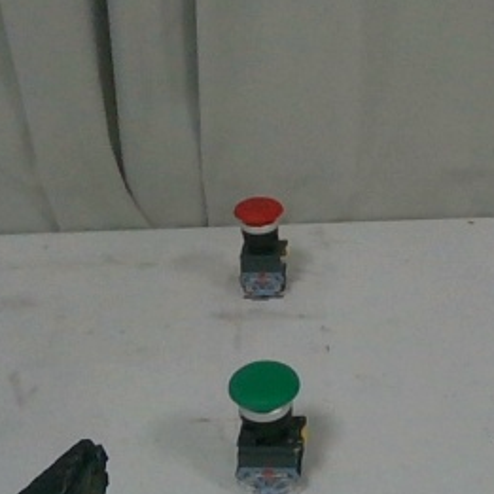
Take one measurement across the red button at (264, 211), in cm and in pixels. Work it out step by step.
Actual size: about 3.8 cm
Opposite edges: (233, 211), (282, 211)
Apparent size = 282 - 233 = 49 px
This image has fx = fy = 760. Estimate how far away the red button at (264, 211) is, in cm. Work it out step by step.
Distance from the camera = focal length * actual size / apparent size = 760 * 3.8 / 49 = 58.9 cm
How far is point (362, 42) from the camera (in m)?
0.614
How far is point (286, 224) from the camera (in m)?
0.721
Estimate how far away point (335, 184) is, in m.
0.695
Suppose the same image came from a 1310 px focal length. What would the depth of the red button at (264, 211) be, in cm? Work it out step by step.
Distance from the camera = focal length * actual size / apparent size = 1310 * 3.8 / 49 = 101.6 cm
